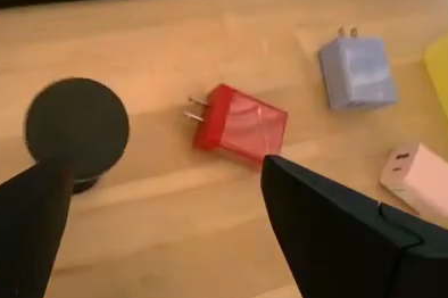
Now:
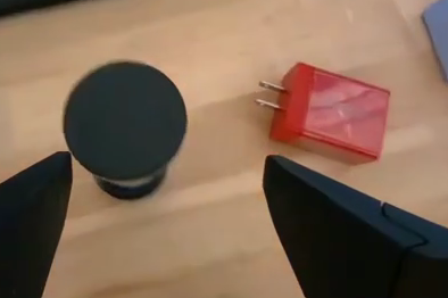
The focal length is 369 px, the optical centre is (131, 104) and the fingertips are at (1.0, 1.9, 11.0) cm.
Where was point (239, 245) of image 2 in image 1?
[158, 236]
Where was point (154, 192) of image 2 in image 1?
[91, 188]
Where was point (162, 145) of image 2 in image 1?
[107, 153]
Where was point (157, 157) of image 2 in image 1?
[106, 160]
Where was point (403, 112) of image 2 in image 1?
[296, 130]
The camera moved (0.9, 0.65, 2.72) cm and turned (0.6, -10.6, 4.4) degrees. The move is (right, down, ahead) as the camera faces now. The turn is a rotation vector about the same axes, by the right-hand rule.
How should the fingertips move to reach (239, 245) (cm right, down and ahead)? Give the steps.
In image 1: (158, 236)
Lens distortion: small
Without the rotation = (158, 236) rotated by (-0.6, 10.6, -4.4) degrees = (239, 240)
Disparity in y = 240 - 245 = -5 px, too small to triangulate
Depth ≈ 21.2 cm
Right of the camera = (x - centre x) · depth / focal length = (239 - 131) · 21.2 / 369 = 6.2 cm
Down from the camera = (y - centre y) · depth / focal length = (245 - 104) · 21.2 / 369 = 8.1 cm
Offset = (right, down, depth) - fingertips = (6.2, 8.1, 21.2) - (1.0, 1.9, 11.0) = (5.2, 6.2, 10.2) cm
Between the fingers? no
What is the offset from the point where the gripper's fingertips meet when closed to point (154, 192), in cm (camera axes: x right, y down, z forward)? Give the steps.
In image 1: (91, 188)
Lens distortion: small, but the point shifts too little to triangulate reliably
Depth ≈ 22.2 cm
Right of the camera = (x - centre x) · depth / focal length = (154 - 131) · 22.2 / 369 = 1.4 cm
Down from the camera = (y - centre y) · depth / focal length = (192 - 104) · 22.2 / 369 = 5.3 cm
Offset = (right, down, depth) - fingertips = (1.4, 5.3, 22.2) - (1.0, 1.9, 11.0) = (0.4, 3.4, 11.2) cm
Between the fingers? no
